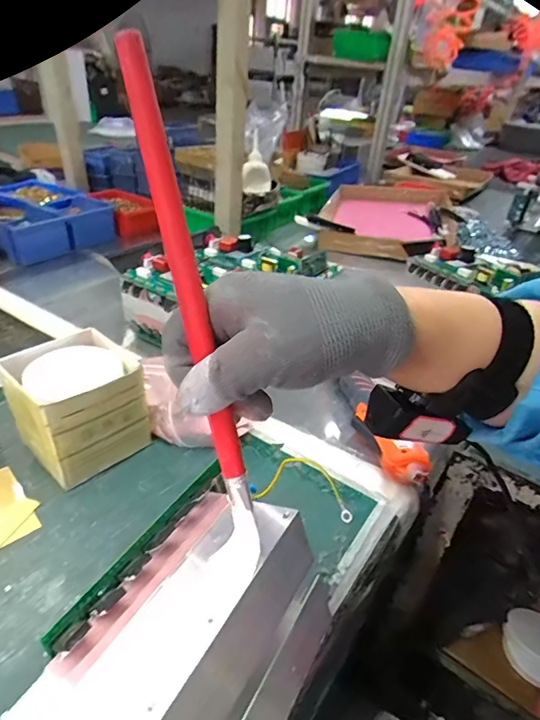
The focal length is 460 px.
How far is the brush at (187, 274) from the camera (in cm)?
22.8
